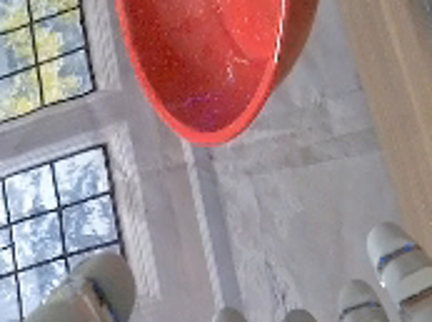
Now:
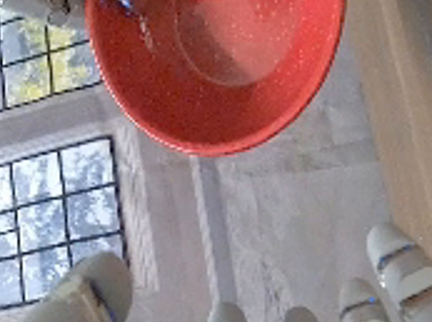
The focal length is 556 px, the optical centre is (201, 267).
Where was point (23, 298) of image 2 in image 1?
[21, 316]
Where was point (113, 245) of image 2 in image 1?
[112, 253]
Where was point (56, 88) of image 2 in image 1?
[46, 100]
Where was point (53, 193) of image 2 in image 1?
[48, 206]
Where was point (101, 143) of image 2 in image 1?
[94, 152]
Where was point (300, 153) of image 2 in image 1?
[300, 147]
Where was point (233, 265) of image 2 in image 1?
[235, 268]
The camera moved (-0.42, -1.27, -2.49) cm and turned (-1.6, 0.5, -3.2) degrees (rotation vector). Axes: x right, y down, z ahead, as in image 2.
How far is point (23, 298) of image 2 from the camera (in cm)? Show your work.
In image 1: (21, 316)
Lens distortion: small
Corrected for the turn = (21, 316) rotated by (1.6, -0.5, 3.2) degrees = (14, 290)
Disparity in x = 14 − 23 = -9 px, too small to triangulate
Depth by eye ≈ 66.4 cm
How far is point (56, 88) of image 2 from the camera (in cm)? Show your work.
In image 1: (46, 100)
Lens distortion: small, but non-square pixels can throw off triangulation
Depth by eye ≈ 69.1 cm
